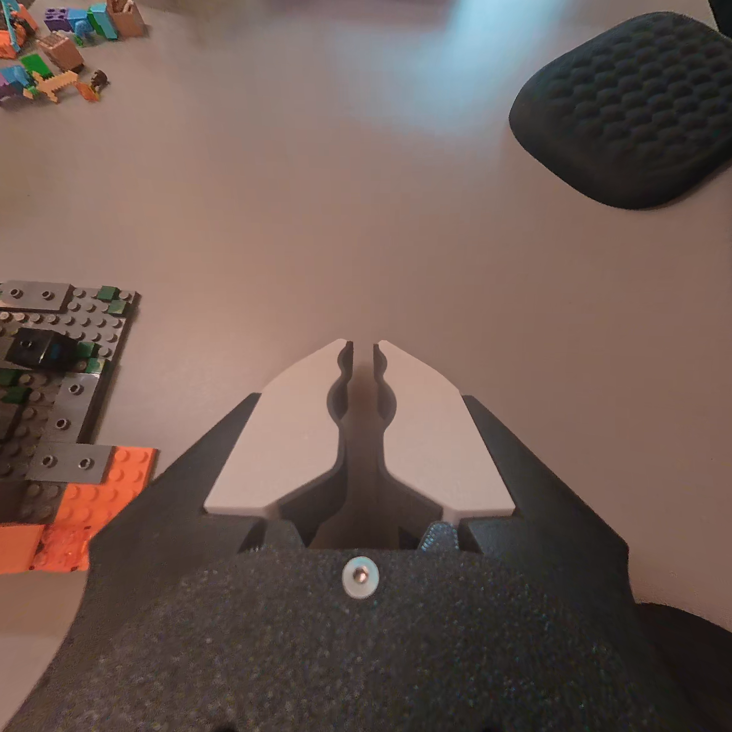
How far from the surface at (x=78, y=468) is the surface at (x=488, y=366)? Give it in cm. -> roughly 19.4 cm
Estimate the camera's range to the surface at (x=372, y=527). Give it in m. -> About 0.133 m.
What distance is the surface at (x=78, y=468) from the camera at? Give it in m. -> I'd estimate 0.132 m.
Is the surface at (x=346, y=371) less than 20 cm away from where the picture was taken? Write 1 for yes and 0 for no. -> 1
